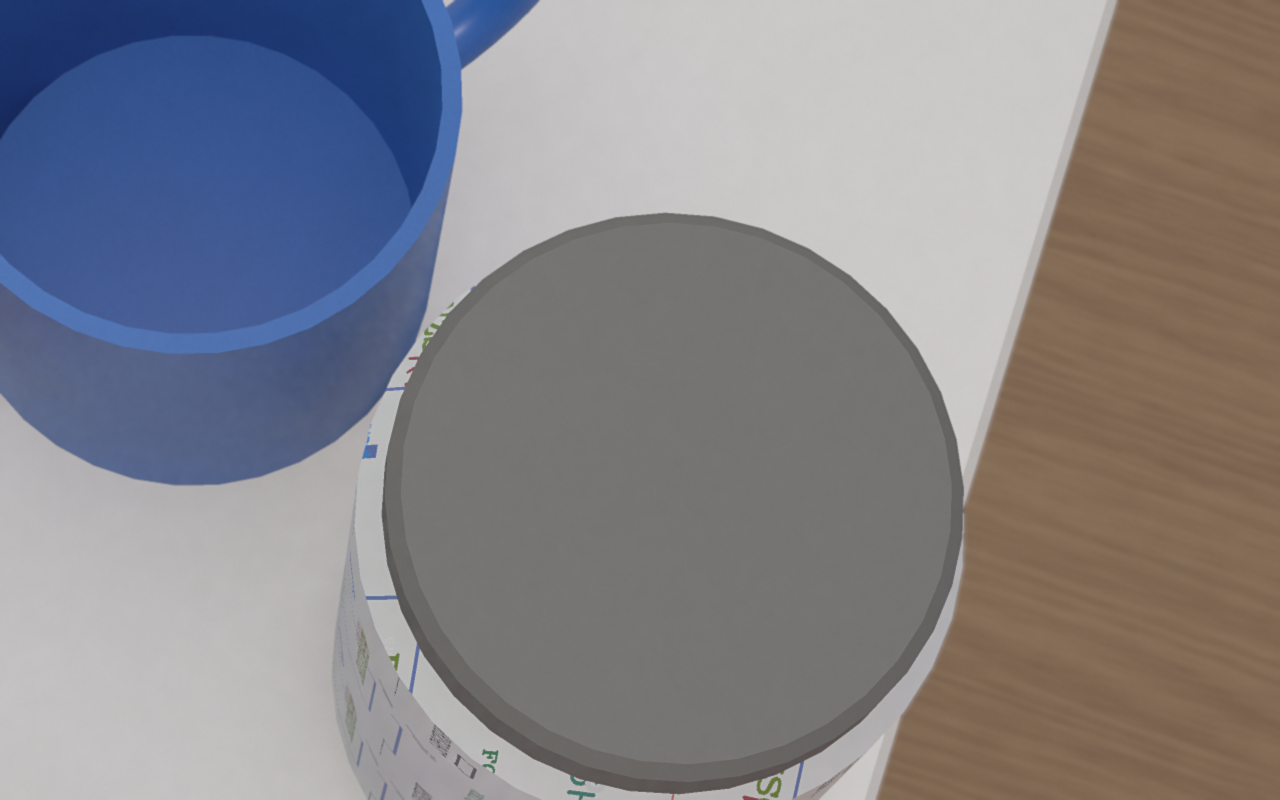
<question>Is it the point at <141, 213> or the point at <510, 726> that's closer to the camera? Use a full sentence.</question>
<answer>The nearer to the camera, of the point at <141, 213> and the point at <510, 726>, is the point at <510, 726>.</answer>
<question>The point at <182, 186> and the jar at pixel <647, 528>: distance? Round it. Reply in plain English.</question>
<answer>Straight-line distance, the point at <182, 186> to the jar at pixel <647, 528>: 18 cm.</answer>
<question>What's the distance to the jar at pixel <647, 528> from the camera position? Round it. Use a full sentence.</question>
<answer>By my estimate, the jar at pixel <647, 528> is 52 cm from the camera.</answer>
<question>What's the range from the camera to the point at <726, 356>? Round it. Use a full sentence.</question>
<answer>Measured from the camera, the point at <726, 356> is 52 cm away.</answer>
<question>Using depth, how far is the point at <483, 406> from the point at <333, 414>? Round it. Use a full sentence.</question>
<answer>The real-world distance between the point at <483, 406> and the point at <333, 414> is approximately 13 cm.</answer>
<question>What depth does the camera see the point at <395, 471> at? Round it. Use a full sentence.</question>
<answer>The estimated depth of the point at <395, 471> from the camera is 52 cm.</answer>
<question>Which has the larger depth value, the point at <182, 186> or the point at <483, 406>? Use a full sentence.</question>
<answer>Of the point at <182, 186> and the point at <483, 406>, the one farther from the camera is the point at <182, 186>.</answer>
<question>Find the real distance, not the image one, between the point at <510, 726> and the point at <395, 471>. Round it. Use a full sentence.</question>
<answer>The direct distance between the point at <510, 726> and the point at <395, 471> works out to 4 cm.</answer>
